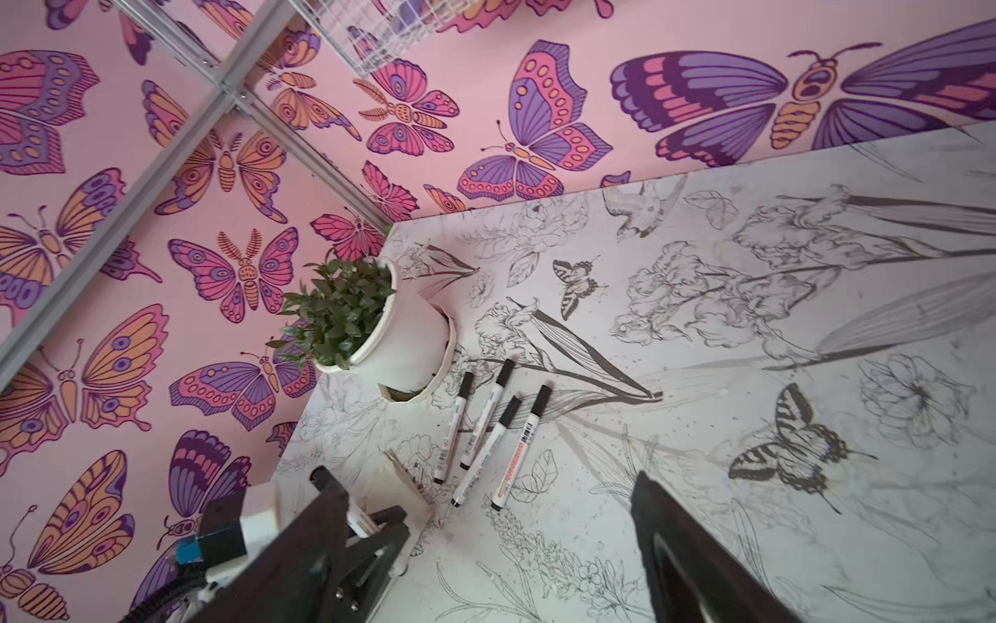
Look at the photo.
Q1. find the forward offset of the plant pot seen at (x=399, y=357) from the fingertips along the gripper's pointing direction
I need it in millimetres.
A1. 332

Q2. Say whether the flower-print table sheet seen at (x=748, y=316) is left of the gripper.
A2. No.

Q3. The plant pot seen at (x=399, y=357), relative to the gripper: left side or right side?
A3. left

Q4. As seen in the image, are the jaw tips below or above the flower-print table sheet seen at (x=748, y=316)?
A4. Below.

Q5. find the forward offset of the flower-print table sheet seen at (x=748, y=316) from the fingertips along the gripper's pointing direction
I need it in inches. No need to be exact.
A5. 9

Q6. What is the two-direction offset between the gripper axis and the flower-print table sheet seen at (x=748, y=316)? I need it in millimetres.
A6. right by 255 and down by 76

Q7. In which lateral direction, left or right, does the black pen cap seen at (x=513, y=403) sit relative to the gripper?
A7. right

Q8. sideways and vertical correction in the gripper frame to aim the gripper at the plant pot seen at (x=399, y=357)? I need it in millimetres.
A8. left by 115 and down by 187

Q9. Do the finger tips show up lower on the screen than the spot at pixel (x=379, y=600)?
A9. No.

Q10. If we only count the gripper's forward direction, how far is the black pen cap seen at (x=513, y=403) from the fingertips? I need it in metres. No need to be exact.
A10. 0.27

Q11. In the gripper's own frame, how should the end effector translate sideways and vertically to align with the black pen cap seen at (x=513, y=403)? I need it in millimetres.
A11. right by 35 and down by 208

